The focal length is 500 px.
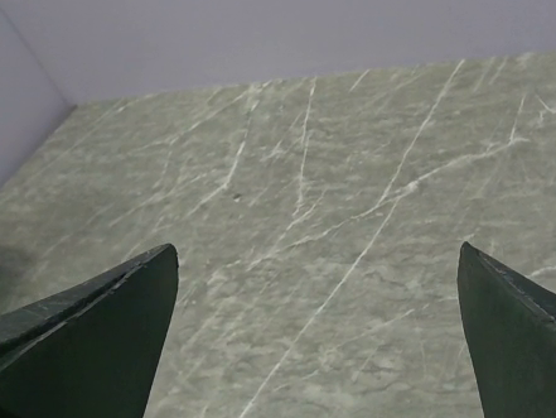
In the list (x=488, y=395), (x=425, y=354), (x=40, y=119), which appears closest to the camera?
(x=488, y=395)

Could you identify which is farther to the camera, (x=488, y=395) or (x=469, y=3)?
(x=469, y=3)

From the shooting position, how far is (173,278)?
15.1cm

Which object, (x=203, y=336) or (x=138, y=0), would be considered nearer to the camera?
(x=203, y=336)

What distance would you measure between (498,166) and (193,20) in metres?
0.560

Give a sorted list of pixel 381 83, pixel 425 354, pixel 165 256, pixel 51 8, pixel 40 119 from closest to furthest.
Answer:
pixel 165 256
pixel 425 354
pixel 381 83
pixel 51 8
pixel 40 119

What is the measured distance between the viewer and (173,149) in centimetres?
81.8

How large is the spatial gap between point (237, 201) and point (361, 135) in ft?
0.626

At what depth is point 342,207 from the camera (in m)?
0.592

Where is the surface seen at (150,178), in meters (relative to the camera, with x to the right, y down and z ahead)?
(-0.192, -0.047, 0.779)

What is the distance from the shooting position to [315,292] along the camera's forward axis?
52.0 centimetres

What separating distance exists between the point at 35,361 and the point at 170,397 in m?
0.446

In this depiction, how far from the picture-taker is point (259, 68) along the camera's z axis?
867mm

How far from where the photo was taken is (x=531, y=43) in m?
0.668

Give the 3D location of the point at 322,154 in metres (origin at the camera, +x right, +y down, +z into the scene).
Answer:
(0.061, -0.074, 0.676)

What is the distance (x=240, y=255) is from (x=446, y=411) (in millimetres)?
295

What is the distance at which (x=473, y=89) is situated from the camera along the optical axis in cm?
66.1

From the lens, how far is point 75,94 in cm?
108.0

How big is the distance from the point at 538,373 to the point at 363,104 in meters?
0.671

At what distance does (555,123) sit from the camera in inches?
22.21

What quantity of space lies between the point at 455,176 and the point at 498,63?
0.236m

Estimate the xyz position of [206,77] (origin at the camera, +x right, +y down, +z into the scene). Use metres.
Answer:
(-0.130, -0.242, 0.924)

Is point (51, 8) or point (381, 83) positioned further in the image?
point (51, 8)
